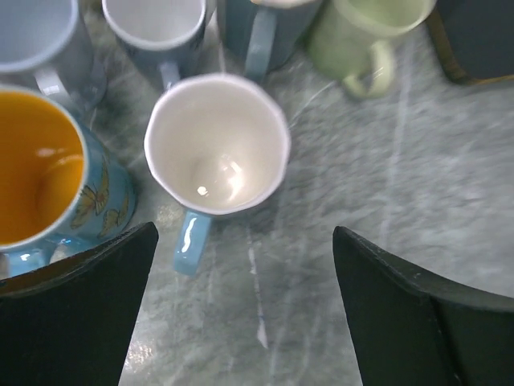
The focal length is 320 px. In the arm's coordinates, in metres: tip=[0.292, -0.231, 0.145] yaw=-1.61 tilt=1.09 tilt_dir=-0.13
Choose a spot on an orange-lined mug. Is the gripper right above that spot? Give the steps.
Orange-lined mug: at (36, 169)
Where the gripper would land: (221, 245)
Offset right in the picture ≈ -0.150 m
Offset up in the picture ≈ 0.054 m
Picture right, in the arm's axes = (cos(yaw), sin(yaw)) = (cos(-1.61), sin(-1.61)) = (-0.039, -0.999)
Picture up, in the arm's axes = (-sin(yaw), cos(yaw)) = (0.999, -0.039)
Move = offset right × picture right + offset up × picture up = -0.150 × (-0.039, -0.999) + 0.054 × (0.999, -0.039) = (0.060, 0.148) m
Goal = tip + move = (0.292, -0.231) + (0.060, 0.148) = (0.352, -0.083) m
Distance to move = √(0.060² + 0.148²) = 0.160 m
Lined up (within 0.02 m)? 0.160 ≥ 0.02, so no
